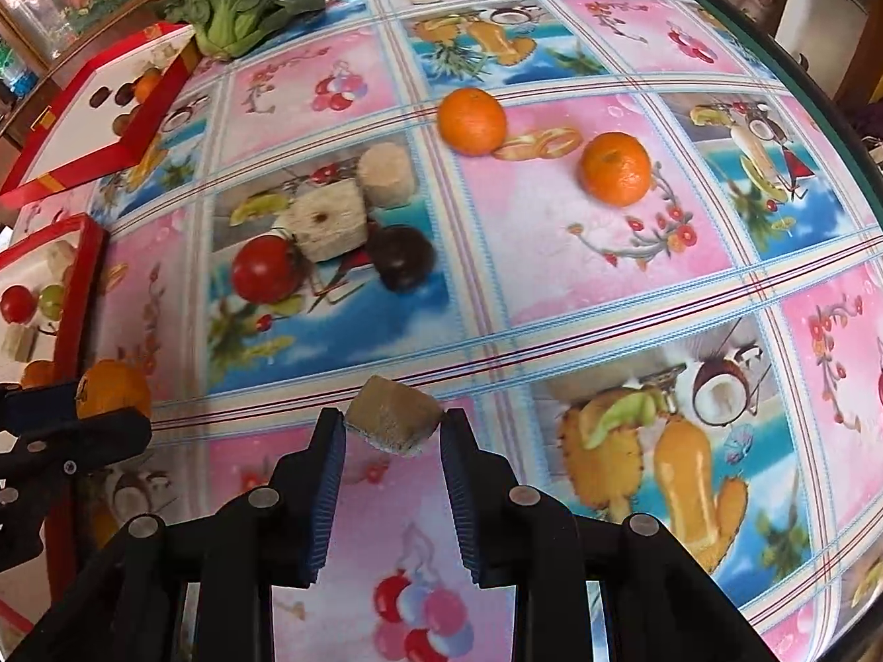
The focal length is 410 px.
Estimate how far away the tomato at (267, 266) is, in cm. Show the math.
Physical span ≈ 3.2 cm
Edges: (267, 234), (267, 303)
Span in pixels = 303 - 234 = 69 px
Depth = focal length * physical span / span in pixels = 410 * 3.2 / 69 = 19.0 cm
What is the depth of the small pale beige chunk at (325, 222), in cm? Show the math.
Physical span ≈ 3.2 cm
Edges: (293, 235), (364, 207)
Span in pixels = sqrt((364 - 293)^2 + (235 - 207)^2) = 76 px
Depth = focal length * physical span / span in pixels = 410 * 3.2 / 76 = 17.3 cm
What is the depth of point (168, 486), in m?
0.169
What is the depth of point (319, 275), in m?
0.193
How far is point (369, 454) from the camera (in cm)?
15.7
